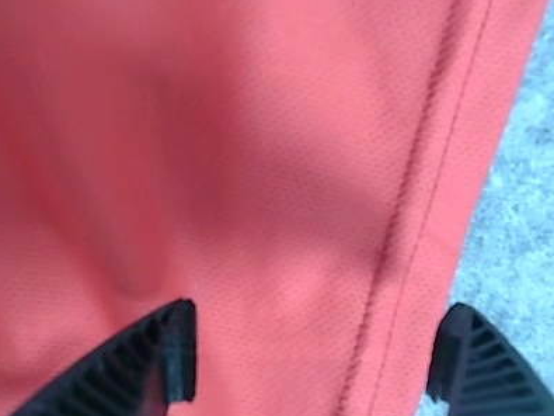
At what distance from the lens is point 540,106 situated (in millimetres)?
142

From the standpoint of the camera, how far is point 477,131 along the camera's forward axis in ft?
0.45

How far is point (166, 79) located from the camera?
0.438ft

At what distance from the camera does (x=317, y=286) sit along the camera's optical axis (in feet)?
0.43

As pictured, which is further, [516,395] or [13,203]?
[13,203]

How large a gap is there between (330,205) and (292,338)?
0.03 meters

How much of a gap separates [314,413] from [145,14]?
3.58 inches

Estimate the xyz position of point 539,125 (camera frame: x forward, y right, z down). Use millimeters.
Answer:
(142, 59, -18)

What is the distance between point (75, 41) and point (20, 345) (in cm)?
6.4

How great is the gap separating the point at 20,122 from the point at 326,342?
0.08 m

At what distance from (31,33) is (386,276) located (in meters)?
0.09

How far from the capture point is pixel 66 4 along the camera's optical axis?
130mm

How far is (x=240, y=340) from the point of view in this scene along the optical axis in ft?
0.44

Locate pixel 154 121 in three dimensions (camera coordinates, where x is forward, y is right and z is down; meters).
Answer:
(0.135, -0.026, -0.018)

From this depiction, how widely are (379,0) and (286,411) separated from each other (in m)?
0.09

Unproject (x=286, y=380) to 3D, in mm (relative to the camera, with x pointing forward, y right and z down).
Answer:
(132, 2, 36)

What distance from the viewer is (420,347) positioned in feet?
0.45

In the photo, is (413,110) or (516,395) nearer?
(516,395)

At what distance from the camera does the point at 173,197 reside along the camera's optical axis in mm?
138

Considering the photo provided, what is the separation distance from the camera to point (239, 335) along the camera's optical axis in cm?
13.5
